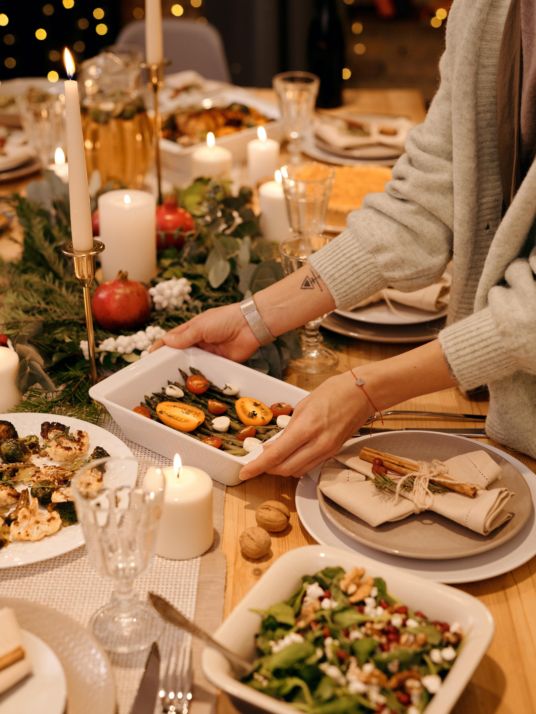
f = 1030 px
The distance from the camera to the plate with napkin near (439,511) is 98.4 cm.
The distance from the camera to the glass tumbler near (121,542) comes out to 86.9 cm.
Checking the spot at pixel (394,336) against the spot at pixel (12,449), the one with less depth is the spot at pixel (12,449).
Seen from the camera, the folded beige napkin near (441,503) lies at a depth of 98.7 cm.
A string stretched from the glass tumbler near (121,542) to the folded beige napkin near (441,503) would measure 31.3 cm.
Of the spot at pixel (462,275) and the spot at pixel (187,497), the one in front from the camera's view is the spot at pixel (187,497).
